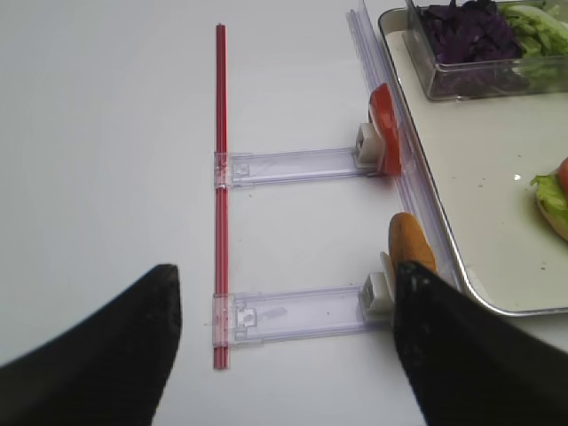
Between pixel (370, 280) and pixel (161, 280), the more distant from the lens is pixel (370, 280).
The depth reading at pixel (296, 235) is 371 millimetres.
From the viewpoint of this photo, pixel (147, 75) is 482 millimetres away.
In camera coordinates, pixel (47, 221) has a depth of 381 millimetres.
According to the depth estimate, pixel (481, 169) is 407 millimetres from the camera.
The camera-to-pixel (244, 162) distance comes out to 414 millimetres.
